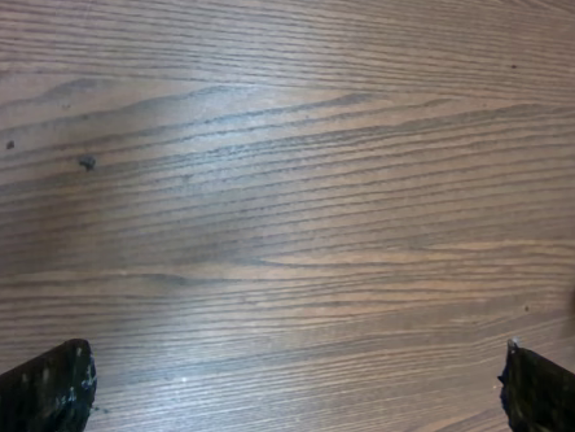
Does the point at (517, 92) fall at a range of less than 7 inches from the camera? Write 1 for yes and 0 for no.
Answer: 0
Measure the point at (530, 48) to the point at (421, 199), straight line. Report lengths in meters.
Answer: 0.163
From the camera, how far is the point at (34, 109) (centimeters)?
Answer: 25.7
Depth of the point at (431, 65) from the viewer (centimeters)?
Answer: 32.6
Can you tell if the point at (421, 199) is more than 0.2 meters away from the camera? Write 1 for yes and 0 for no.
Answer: 1
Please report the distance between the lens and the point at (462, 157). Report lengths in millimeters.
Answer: 345
